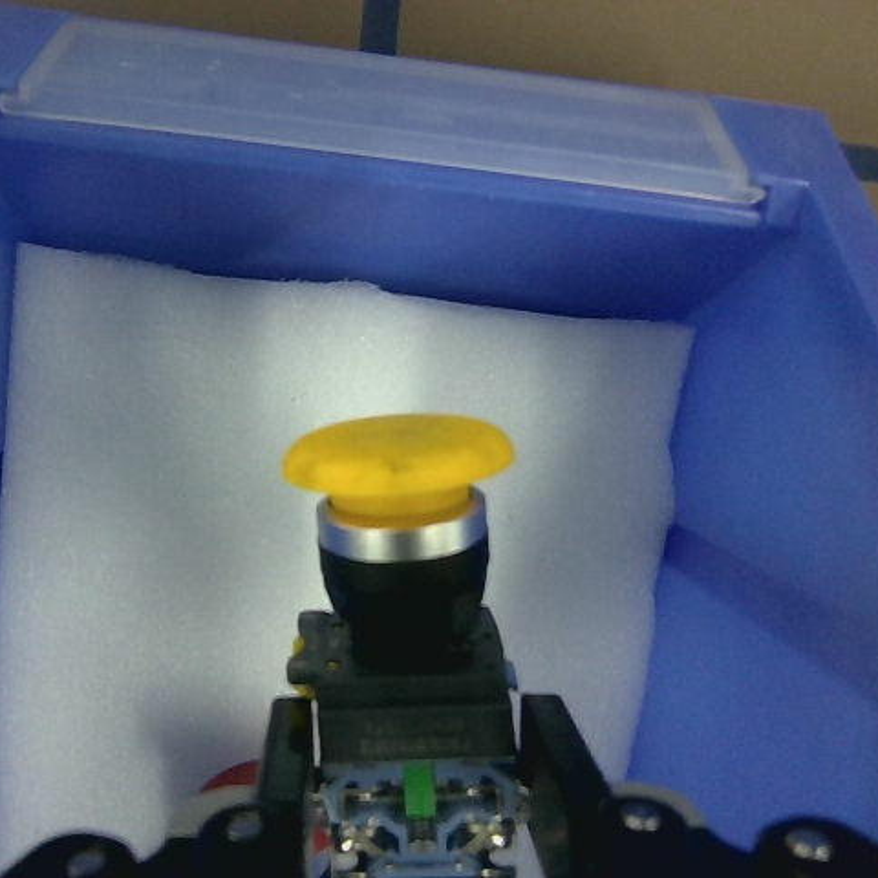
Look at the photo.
Operator: how much left or right till im lined up with the blue bin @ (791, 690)
(in cm)
Robot: 7.6 cm to the right
Operator: Along the approach vector, what's the offset from the TCP to the blue bin? (in cm)
Robot: 1.1 cm
Operator: The yellow button: nearer than 13 cm to the end effector's fingertips?
Robot: Yes
Operator: Tell me the up/down offset of the blue bin relative to the end effector's line of sight in the wrist image. (in cm)
Robot: 0.6 cm up
